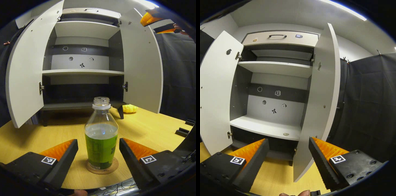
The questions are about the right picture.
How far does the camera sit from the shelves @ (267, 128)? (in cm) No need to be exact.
53 cm
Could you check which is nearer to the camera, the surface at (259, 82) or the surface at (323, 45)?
the surface at (323, 45)
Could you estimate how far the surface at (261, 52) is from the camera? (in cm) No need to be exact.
56 cm
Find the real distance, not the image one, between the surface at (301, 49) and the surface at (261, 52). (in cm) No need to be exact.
33 cm
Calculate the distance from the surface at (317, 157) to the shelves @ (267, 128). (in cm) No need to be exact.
52 cm
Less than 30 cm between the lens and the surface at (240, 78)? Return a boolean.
false
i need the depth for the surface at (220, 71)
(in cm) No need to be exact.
27 cm
